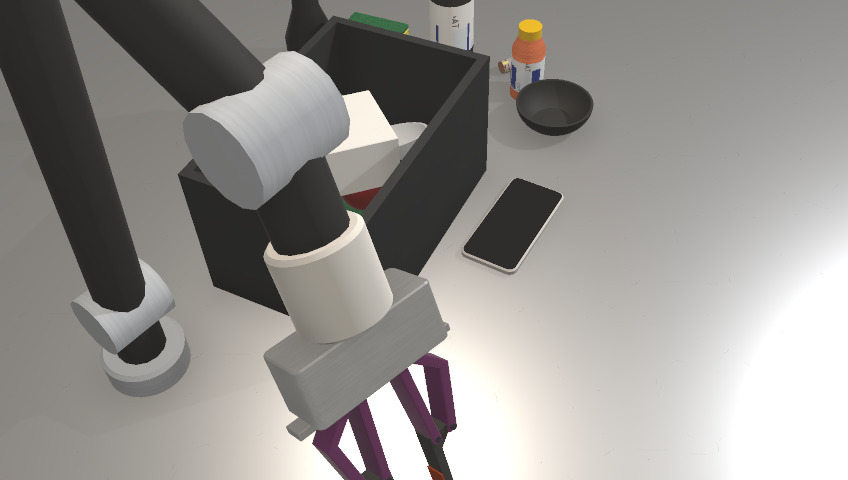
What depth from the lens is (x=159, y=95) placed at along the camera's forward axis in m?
1.213

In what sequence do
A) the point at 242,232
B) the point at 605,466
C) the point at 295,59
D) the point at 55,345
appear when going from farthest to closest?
1. the point at 55,345
2. the point at 242,232
3. the point at 605,466
4. the point at 295,59

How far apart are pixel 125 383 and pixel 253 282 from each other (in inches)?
6.41

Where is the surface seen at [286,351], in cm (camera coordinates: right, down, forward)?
(-8.5, 6.9, 54.3)

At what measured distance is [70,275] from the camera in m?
0.991

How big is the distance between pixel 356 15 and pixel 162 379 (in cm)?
64.1

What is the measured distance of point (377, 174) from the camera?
914 mm

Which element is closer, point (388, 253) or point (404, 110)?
point (388, 253)

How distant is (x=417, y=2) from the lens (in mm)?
1353

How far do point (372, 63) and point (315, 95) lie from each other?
1.863 feet

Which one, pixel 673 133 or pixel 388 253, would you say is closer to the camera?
pixel 388 253

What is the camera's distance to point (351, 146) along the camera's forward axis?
2.911 feet

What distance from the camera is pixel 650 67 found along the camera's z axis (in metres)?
1.223

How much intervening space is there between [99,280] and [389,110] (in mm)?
445

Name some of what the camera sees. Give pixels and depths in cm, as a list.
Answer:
- bowl [554, 106]: 116.2 cm

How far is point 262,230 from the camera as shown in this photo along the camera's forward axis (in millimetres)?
849

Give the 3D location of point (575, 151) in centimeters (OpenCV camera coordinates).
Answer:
(19.2, -11.2, 110.8)

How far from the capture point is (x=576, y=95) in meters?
1.150
